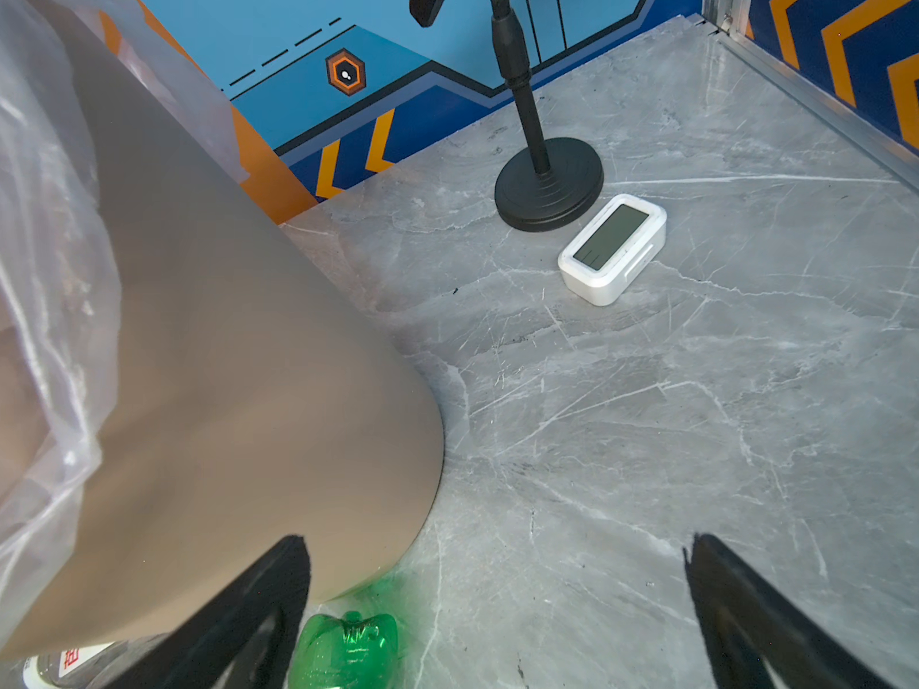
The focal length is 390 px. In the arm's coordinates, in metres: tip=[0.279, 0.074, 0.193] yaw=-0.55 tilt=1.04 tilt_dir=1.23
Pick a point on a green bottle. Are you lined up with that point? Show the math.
Green bottle: pixel (346, 650)
Where the gripper would land, going straight down: (595, 568)
Error right in the image ≈ -0.143 m
Error up in the image ≈ -0.037 m
Image right, in the arm's axes = (cos(yaw), sin(yaw)) = (cos(-0.55), sin(-0.55)) = (0.853, -0.523)
Image up, in the arm's axes = (-sin(yaw), cos(yaw)) = (0.523, 0.853)
Move = error right · image right + error up · image up = -0.143 · (0.853, -0.523) + (-0.037) · (0.523, 0.853) = (-0.141, 0.043) m
Target = tip + move = (0.279, 0.074) + (-0.141, 0.043) = (0.138, 0.117) m
Distance to move = √((-0.141)² + 0.043²) = 0.147 m
Lined up (within 0.02 m)? 0.147 ≥ 0.02, so no
